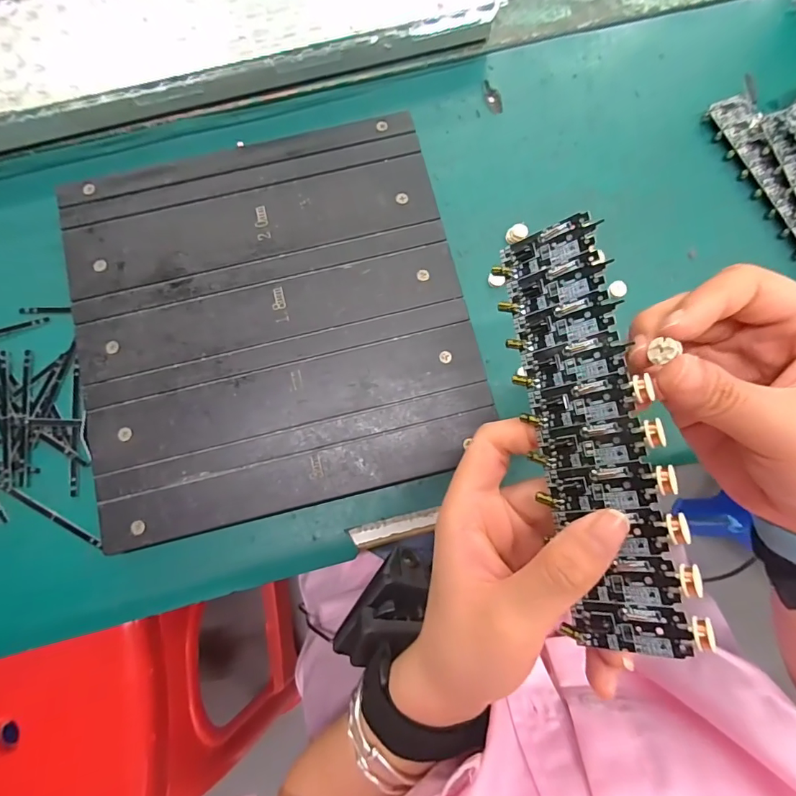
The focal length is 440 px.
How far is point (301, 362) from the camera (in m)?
0.256
